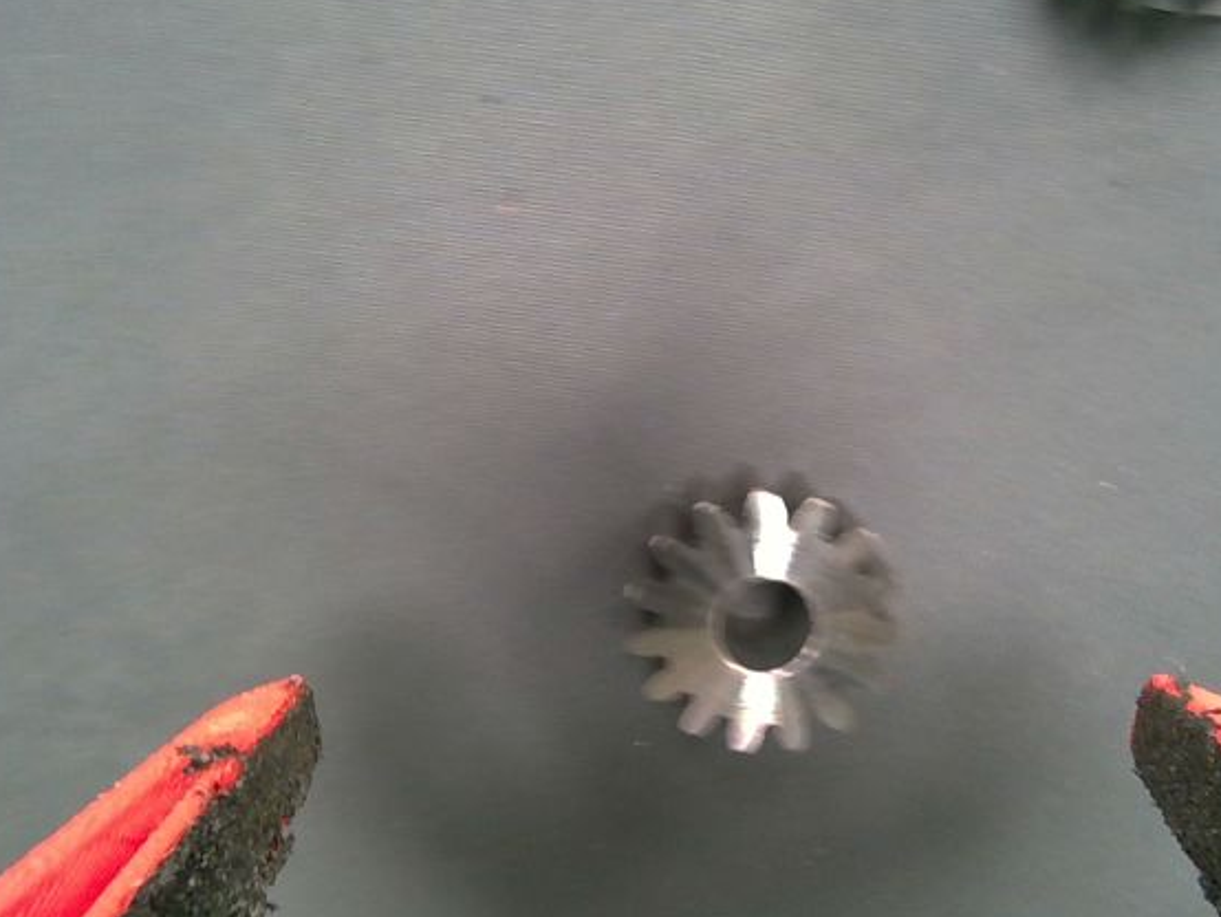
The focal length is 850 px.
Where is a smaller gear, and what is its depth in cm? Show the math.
Position in the image: (765, 598)
Edge pixels: (704, 732), (813, 496)
Apparent size = sqrt((813 - 704)**2 + (732 - 496)**2) = 260 px
Actual size ~ 4.0 cm
Depth = focal length * actual size / apparent size = 850 * 4.0 / 260 = 13.1 cm
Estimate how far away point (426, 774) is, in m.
0.16
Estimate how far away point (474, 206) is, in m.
0.14
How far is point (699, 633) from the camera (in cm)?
12.7
